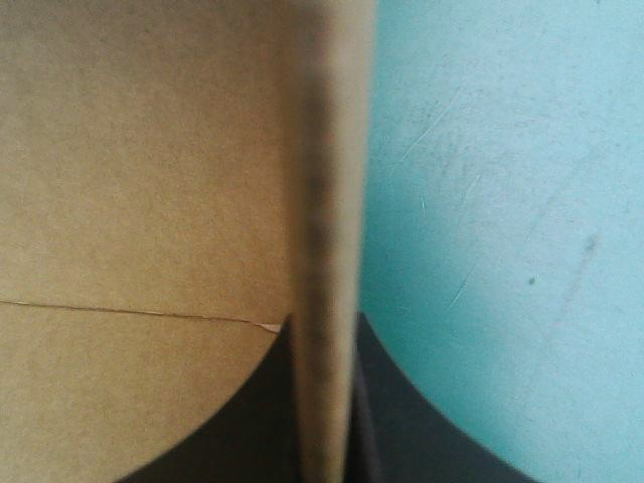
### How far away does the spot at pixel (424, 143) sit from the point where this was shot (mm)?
311 mm

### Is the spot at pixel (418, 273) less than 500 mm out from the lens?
yes

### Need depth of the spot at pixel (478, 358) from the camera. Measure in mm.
287 mm

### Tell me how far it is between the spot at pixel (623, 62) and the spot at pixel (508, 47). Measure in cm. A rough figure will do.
6 cm

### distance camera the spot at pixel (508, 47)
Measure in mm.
306 mm

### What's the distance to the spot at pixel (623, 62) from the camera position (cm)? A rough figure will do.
29 cm

